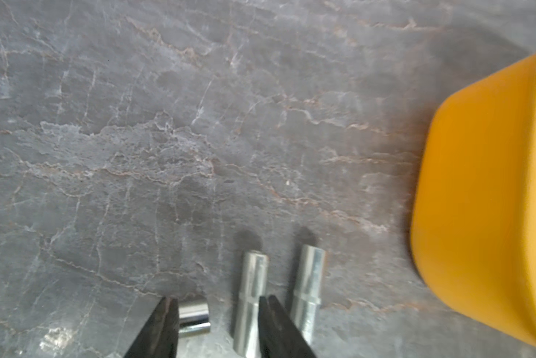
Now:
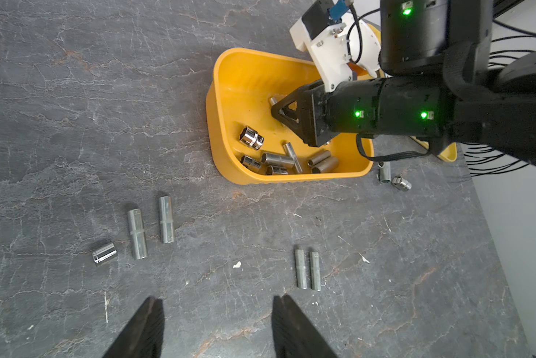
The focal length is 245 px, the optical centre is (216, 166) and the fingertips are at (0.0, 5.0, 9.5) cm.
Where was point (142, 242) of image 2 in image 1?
[256, 324]
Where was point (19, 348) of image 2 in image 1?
out of view
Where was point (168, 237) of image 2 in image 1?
[308, 335]
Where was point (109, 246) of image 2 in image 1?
[201, 309]
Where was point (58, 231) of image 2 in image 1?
[128, 241]
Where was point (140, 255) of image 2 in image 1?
[247, 351]
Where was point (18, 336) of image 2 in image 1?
out of view
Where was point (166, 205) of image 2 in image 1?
[316, 268]
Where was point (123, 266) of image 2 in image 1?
[210, 347]
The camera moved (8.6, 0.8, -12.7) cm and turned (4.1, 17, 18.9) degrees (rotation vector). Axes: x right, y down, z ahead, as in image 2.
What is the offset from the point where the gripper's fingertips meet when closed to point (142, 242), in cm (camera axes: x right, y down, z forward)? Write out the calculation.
Same point in image 1: (256, 324)
Lens distortion: small
Corrected for the turn = (256, 324) rotated by (-4.1, -17, -18.9) degrees = (237, 333)
Parallax in x = 237 - 142 = 95 px
Pixels from centre = 237 - 216 = 21 px
Depth = (focal length × move right - pixels from centre × move ahead) / parallax = (245 × 8.6 - 21 × (-12.7)) / 95 = (2107 - (-266.7)) / 95 = 2373.7 / 95 = 25.0 cm
Right of the camera ≈ -7.6 cm
Down from the camera ≈ 7.2 cm
From the fingertips = (right, down, depth) - fingertips = (-7.6, 7.2, 25.0) - (0.0, 5.0, 9.5) = (-7.6, 2.2, 15.5) cm
Would closing now pinch that exact spot? no
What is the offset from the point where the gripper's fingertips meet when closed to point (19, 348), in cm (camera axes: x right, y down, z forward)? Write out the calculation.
Same point in image 1: out of view, so can't triangulate
Depth ≈ 20.5 cm
Right of the camera ≈ -16.6 cm
Down from the camera ≈ 14.2 cm
From the fingertips = (right, down, depth) - fingertips = (-16.6, 14.2, 20.5) - (0.0, 5.0, 9.5) = (-16.6, 9.2, 11.0) cm
Would closing now pinch that exact spot? no
